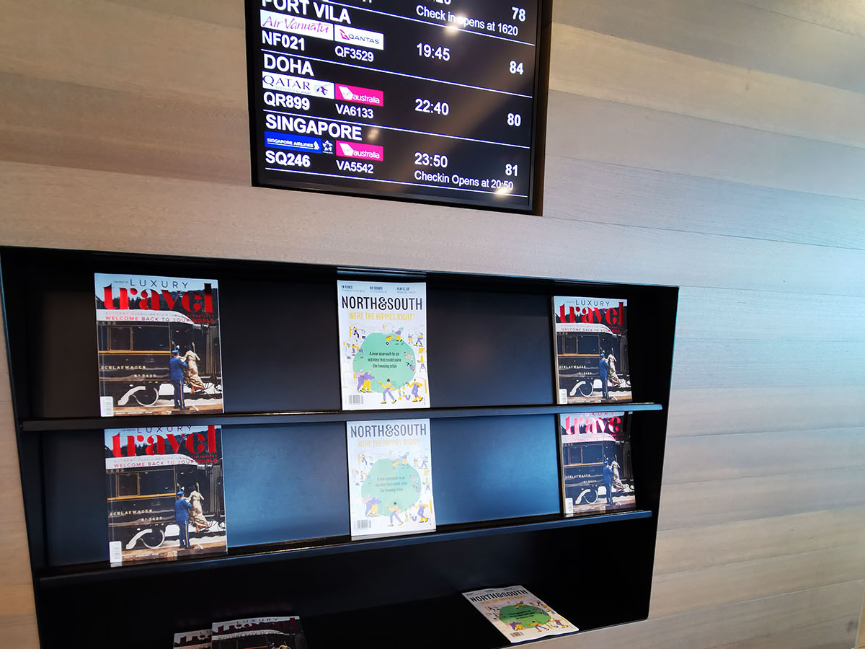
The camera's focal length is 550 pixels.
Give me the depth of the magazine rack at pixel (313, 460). 120.9 cm or so.
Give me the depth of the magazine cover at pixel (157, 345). 108.9 cm or so.
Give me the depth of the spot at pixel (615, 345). 140.5 cm or so.
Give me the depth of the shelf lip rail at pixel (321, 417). 112.2 cm or so.
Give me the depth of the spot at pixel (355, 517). 119.5 cm or so.
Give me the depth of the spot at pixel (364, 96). 105.8 cm or so.
